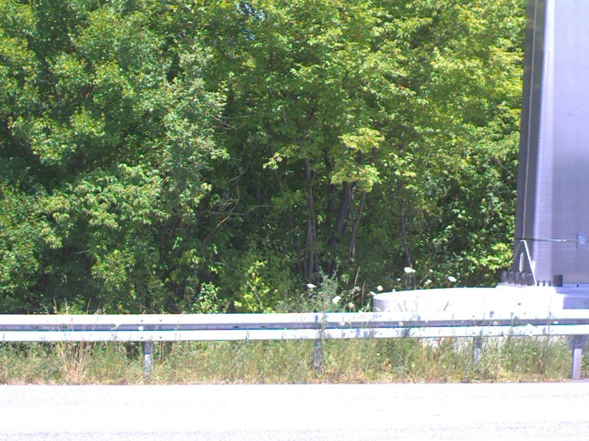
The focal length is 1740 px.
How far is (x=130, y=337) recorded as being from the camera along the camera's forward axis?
20.1 m

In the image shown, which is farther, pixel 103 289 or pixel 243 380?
pixel 103 289

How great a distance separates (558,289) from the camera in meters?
23.2

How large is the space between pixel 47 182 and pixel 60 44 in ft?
5.91

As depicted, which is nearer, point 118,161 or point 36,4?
point 36,4

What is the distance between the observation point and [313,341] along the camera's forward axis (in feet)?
68.7

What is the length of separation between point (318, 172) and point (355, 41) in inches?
190

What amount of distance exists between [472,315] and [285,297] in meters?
3.85

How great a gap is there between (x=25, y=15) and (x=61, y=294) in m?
3.82

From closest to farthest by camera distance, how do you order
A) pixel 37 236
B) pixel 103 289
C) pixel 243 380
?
pixel 243 380 < pixel 37 236 < pixel 103 289

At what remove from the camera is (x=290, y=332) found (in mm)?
20390

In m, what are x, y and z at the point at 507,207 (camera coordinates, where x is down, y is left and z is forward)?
(-0.22, -3.63, 29.65)

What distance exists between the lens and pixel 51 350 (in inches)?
834

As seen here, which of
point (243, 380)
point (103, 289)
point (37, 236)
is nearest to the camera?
point (243, 380)

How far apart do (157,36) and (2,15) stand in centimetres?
244

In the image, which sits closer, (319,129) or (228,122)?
(228,122)

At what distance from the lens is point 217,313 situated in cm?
2377

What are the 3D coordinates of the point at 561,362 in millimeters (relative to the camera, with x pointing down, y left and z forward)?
(1718, -3251, 21088)

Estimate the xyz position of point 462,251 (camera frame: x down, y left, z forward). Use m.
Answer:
(0.53, -2.94, 30.51)

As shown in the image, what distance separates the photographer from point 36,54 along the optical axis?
21.7 m

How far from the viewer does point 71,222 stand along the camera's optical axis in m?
26.8

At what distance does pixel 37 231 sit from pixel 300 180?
4.88m

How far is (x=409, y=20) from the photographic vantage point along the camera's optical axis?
2491cm
